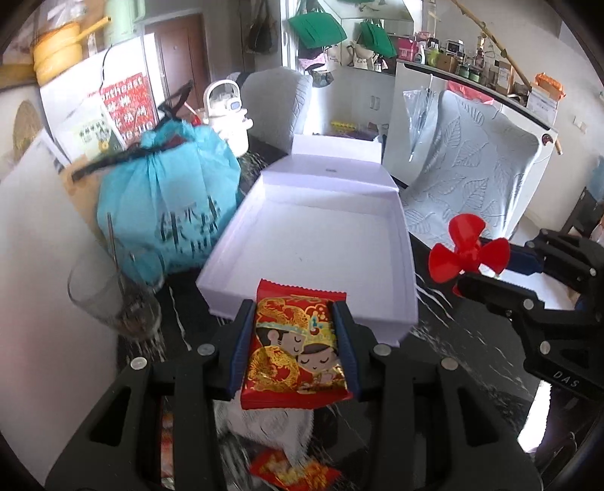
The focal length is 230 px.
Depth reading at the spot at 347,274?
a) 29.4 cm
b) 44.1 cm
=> a
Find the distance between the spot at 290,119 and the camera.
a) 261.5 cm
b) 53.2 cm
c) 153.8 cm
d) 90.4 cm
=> b
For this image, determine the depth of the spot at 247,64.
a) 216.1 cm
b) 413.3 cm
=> a
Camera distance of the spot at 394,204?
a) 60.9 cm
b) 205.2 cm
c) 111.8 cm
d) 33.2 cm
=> d
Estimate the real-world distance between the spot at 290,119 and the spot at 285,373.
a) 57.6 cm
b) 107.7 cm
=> a
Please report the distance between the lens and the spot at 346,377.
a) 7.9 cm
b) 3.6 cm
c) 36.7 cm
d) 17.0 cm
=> a
